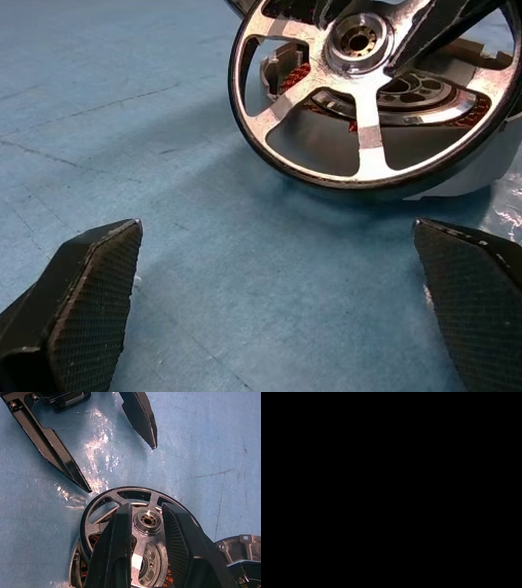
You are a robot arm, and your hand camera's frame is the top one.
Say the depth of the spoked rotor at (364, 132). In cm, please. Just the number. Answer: 11.0
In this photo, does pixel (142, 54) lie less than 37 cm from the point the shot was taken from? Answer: Yes.
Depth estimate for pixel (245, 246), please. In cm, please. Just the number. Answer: 12.2
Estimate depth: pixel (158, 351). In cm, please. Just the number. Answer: 9.4
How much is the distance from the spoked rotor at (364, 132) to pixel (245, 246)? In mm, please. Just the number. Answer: 48
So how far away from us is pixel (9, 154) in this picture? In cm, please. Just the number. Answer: 16.1
